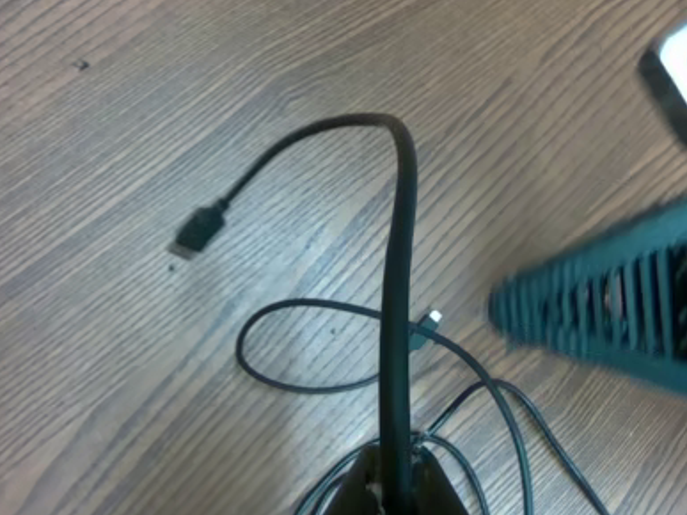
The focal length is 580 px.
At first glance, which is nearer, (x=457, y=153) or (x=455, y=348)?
(x=455, y=348)

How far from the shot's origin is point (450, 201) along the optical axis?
419 millimetres

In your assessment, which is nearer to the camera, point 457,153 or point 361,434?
point 361,434

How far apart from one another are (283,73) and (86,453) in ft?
0.919

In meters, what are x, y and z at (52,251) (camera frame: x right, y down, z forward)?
(-0.180, -0.004, 0.380)

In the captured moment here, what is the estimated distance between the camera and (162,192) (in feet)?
1.299

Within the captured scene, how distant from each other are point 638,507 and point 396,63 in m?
0.372

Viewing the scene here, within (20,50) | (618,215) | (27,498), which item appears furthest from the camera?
(618,215)

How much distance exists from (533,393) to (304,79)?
27.9 cm

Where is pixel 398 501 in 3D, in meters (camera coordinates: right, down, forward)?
(0.008, 0.034, 0.078)

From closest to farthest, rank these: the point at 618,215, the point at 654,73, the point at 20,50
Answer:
the point at 654,73
the point at 20,50
the point at 618,215

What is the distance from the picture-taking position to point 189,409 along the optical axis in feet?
1.216

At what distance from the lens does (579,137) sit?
0.443 meters

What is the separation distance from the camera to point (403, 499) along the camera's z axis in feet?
0.255

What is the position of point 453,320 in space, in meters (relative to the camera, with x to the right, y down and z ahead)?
(0.078, 0.045, 0.402)

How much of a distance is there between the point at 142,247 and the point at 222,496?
0.165 metres

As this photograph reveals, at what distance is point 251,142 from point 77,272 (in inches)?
5.47

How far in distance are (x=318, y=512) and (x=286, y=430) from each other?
0.180 ft

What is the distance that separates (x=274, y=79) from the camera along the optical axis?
0.421 m

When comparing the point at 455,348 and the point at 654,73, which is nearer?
the point at 654,73

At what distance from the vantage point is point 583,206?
43.2 centimetres

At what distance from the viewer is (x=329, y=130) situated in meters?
0.418

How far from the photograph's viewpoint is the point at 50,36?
40.8 centimetres
